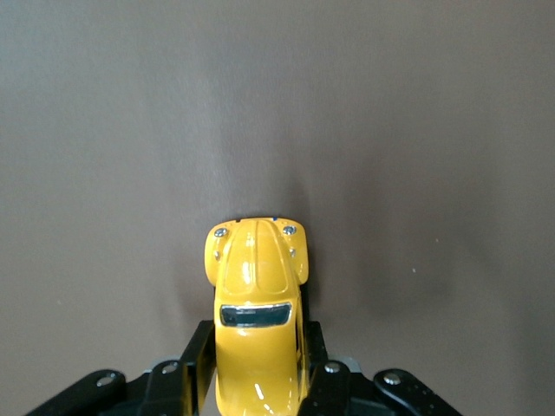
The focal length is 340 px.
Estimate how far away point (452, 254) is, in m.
0.167
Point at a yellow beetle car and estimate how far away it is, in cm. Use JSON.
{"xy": [255, 256], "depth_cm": 14.3}
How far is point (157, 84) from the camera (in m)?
0.164
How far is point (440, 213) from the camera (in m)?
0.165
